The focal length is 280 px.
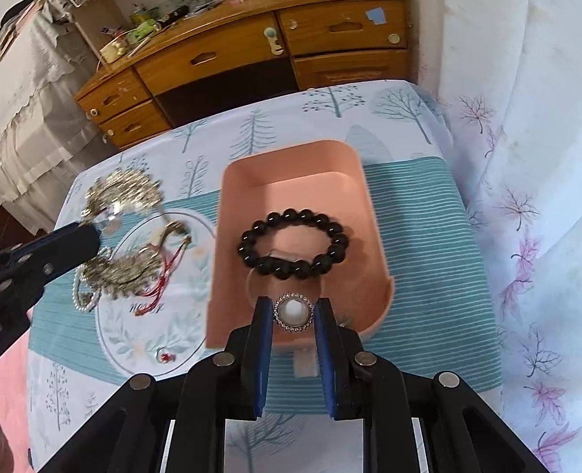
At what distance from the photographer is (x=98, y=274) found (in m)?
0.124

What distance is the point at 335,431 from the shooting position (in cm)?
17.1

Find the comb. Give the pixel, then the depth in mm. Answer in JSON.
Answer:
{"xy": [123, 197], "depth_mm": 134}

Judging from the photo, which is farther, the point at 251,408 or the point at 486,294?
the point at 486,294

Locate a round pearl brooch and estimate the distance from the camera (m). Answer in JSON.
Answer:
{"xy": [294, 311], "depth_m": 0.123}

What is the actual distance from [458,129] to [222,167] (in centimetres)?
49.4

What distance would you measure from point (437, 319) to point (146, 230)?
33.8cm

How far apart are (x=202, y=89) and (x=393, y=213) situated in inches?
31.78

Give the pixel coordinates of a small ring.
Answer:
(164, 356)

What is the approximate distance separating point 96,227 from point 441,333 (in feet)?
0.813

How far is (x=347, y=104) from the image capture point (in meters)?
0.337

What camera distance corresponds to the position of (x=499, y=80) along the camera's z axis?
12.10 inches

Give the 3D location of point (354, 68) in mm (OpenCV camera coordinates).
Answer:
(185, -491, 680)

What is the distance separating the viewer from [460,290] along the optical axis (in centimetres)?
19.6

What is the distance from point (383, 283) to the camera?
18.7 centimetres

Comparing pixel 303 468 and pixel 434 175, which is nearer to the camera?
pixel 303 468

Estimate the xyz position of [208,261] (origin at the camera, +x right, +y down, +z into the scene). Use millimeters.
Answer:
(-84, 25, 273)

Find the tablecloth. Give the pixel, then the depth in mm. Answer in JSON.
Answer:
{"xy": [435, 210], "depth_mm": 235}

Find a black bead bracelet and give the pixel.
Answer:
(292, 243)

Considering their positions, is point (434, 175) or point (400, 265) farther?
point (434, 175)

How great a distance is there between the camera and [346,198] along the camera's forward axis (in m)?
0.265

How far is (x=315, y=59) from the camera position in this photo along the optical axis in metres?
0.670

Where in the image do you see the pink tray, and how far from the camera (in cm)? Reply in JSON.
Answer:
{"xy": [234, 219], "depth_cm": 25.5}
